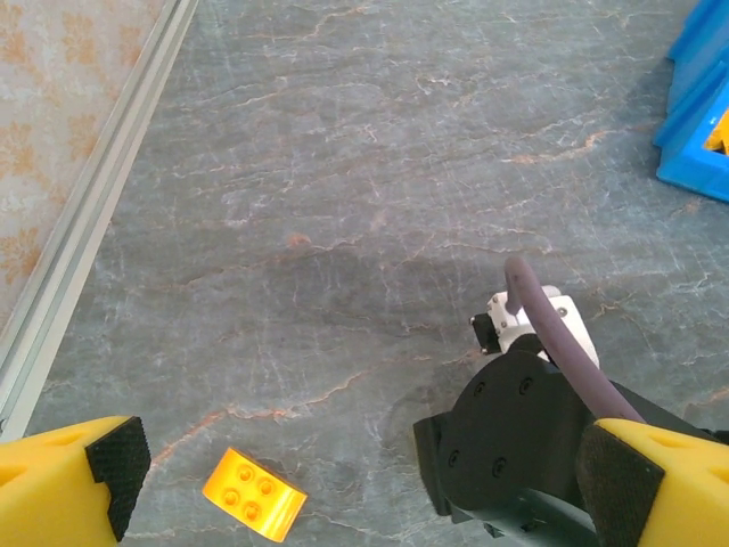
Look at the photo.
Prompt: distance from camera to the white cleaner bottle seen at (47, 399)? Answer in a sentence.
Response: I can't tell, because I don't see any white cleaner bottle.

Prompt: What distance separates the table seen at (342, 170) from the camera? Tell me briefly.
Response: 0.433 metres from the camera.

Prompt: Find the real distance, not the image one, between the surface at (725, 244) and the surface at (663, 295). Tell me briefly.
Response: Somewhere around 0.089 metres.

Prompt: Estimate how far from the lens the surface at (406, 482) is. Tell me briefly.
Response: Looks like 0.323 metres.

